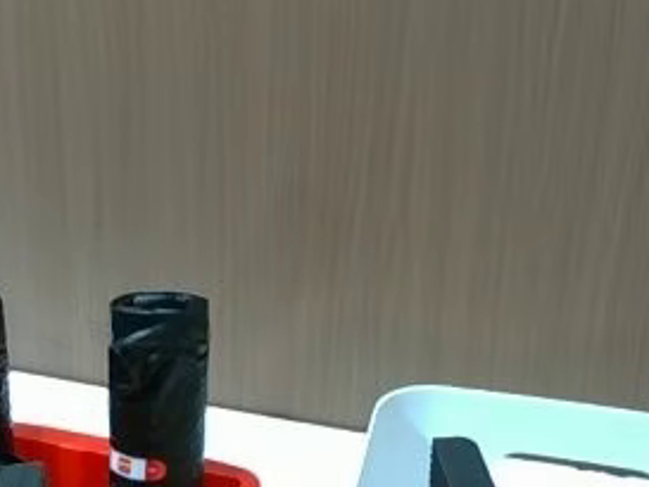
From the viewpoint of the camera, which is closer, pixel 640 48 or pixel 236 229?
pixel 640 48

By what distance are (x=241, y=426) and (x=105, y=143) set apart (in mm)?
213

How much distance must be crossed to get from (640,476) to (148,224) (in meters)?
0.329

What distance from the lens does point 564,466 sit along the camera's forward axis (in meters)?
0.477

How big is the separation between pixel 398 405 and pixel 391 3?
229 mm

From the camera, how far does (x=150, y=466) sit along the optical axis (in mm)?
425

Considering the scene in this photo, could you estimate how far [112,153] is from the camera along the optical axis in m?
0.608

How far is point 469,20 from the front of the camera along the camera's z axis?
1.750 ft

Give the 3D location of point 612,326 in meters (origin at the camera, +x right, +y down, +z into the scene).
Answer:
(0.169, 0.049, 0.581)

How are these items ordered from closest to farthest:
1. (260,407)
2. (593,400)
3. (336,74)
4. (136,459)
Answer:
(136,459) → (336,74) → (593,400) → (260,407)

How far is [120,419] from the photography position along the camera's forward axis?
0.422 m

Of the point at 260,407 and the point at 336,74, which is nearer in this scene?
the point at 336,74

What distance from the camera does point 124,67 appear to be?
586 mm

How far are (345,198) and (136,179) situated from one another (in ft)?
0.459

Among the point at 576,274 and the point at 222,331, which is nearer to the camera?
the point at 576,274

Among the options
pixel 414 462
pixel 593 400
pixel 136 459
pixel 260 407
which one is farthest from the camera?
pixel 260 407

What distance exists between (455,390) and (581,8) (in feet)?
0.722

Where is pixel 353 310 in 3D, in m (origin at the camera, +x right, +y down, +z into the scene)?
(0.017, 0.042, 0.614)

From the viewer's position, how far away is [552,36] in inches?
20.76

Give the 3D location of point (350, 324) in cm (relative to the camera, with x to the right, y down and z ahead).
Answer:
(1.5, 5.2, 61.8)

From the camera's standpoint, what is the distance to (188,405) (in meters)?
0.427

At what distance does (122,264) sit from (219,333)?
0.082 metres

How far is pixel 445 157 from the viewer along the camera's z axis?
565 millimetres
